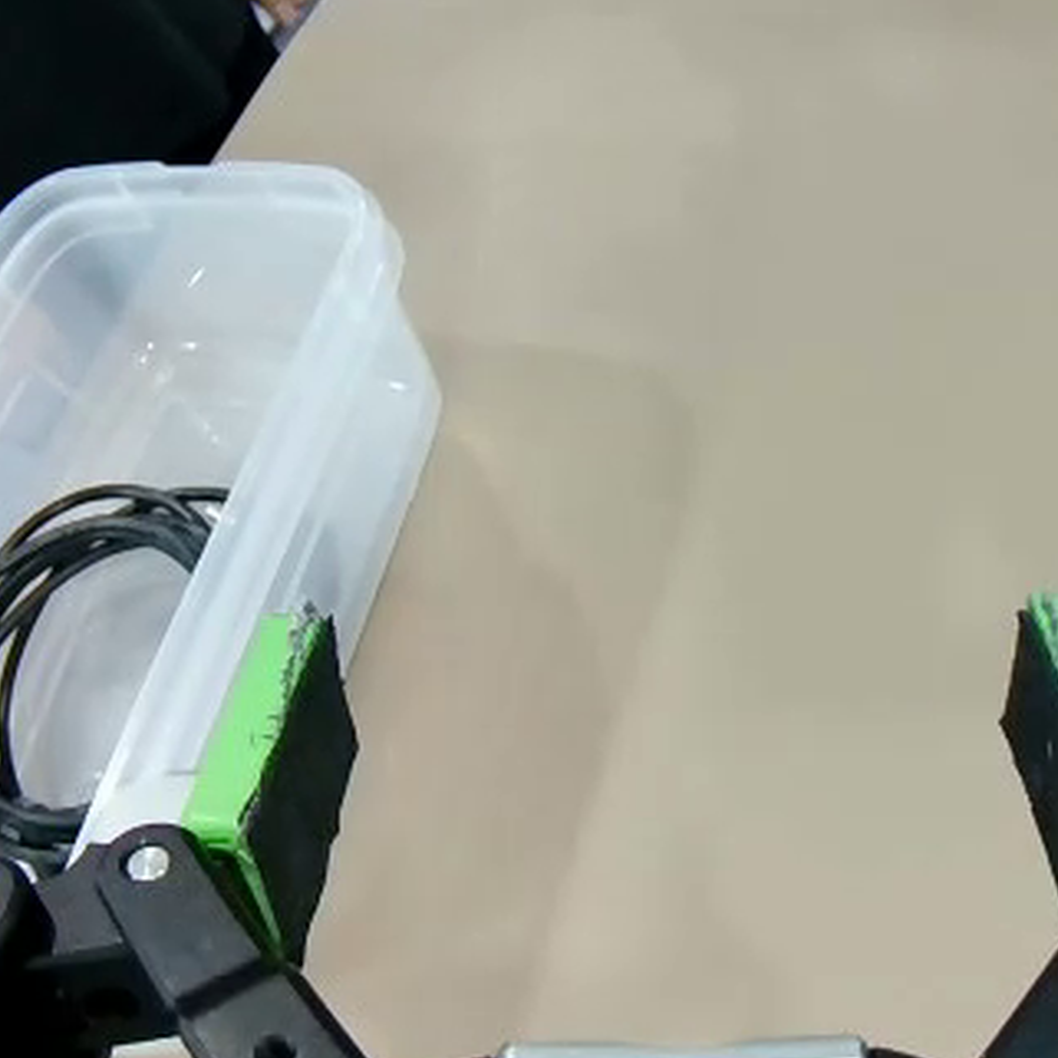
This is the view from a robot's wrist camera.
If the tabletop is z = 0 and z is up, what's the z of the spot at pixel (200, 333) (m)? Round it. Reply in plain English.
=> Its height is 0.03 metres.
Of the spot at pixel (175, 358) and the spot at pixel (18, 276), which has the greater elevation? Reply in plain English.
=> It's the spot at pixel (18, 276).
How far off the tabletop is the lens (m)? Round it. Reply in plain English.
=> It's 0.38 metres up.
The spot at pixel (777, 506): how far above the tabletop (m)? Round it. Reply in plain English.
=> It's 0.00 metres up.
